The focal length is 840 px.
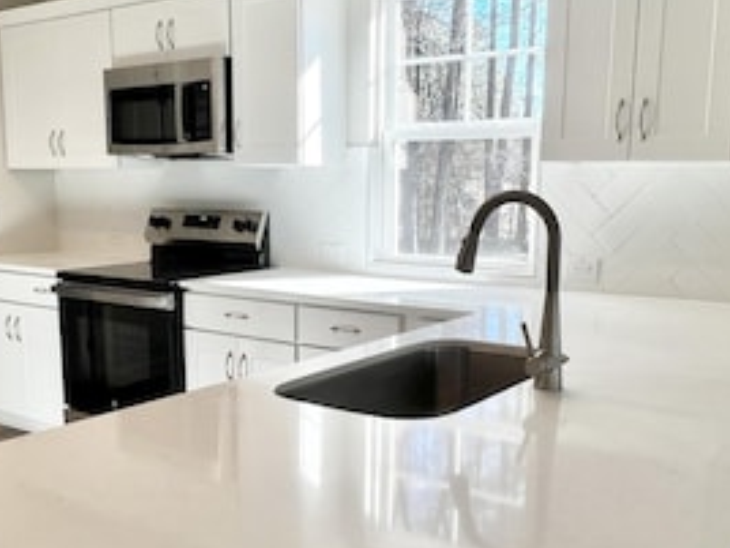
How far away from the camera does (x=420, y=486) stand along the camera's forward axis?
1.11 m

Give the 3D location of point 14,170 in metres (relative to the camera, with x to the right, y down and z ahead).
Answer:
(-1.97, -0.57, 4.75)

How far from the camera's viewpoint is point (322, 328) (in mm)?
3114

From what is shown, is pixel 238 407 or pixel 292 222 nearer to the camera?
pixel 238 407

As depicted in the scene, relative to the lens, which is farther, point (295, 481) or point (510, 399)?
point (510, 399)

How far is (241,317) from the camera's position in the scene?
11.0 feet

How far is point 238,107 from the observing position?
370 cm

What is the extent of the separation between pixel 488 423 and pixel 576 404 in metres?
0.22

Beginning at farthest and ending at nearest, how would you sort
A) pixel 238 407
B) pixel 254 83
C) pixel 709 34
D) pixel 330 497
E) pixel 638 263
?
pixel 254 83 > pixel 638 263 > pixel 709 34 > pixel 238 407 > pixel 330 497

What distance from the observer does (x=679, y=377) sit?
177 cm

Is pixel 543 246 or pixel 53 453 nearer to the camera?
pixel 53 453

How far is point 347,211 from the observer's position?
378cm

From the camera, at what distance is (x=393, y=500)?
1066 millimetres

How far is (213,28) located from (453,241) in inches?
55.6

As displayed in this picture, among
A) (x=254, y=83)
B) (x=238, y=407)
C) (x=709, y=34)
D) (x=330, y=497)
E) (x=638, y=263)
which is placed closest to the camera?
(x=330, y=497)

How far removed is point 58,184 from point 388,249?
92.3 inches

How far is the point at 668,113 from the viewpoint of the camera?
2.64 m

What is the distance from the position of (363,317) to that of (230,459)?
1806 mm

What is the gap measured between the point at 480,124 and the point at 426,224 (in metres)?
0.48

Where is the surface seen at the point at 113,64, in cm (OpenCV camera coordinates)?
(-122, -100, 413)

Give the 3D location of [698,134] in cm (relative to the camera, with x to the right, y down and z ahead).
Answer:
(101, -41, 260)

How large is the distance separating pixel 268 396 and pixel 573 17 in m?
1.82

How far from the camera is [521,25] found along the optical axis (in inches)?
131
